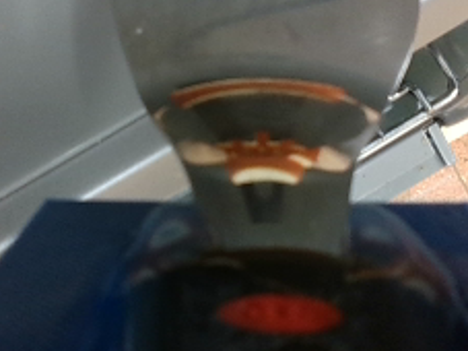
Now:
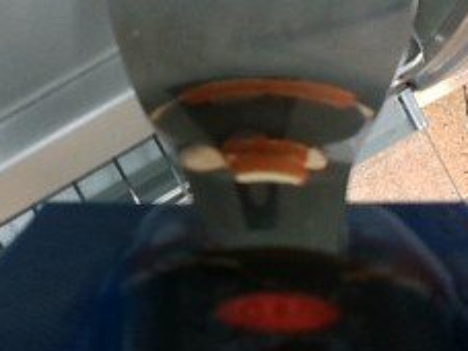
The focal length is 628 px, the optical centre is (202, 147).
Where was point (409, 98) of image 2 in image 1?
[436, 133]
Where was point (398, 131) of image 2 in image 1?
[427, 166]
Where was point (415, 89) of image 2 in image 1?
[442, 124]
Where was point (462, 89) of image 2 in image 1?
out of view
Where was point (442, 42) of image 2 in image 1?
out of view
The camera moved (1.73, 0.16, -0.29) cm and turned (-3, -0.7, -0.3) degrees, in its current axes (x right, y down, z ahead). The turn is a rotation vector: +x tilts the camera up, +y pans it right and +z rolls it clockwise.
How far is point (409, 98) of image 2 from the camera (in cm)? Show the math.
Same point in image 1: (436, 133)
Lens distortion: small
Corrected for the turn = (436, 133) rotated by (3, 0.7, 0.3) degrees = (446, 101)
Shift in x = 446 − 409 = 37 px
Pixels from centre = 446 − 202 = 244 px
Depth = (focal length × move right − pixels from centre × move ahead) / shift = (628 × 1.73 − 244 × (-0.29)) / 37 = (1086.44 − (-70.76)) / 37 = 1157.2 / 37 = 31.3 cm
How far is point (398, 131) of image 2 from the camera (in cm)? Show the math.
Same point in image 1: (427, 166)
Lens distortion: small
Corrected for the turn = (427, 166) rotated by (3, 0.7, 0.3) degrees = (436, 134)
Shift in x = 436 − 398 = 38 px
Pixels from centre = 436 − 202 = 234 px
Depth = (focal length × move right − pixels from centre × move ahead) / shift = (628 × 1.73 − 234 × (-0.29)) / 38 = (1086.44 − (-67.86)) / 38 = 1154.3 / 38 = 30.4 cm
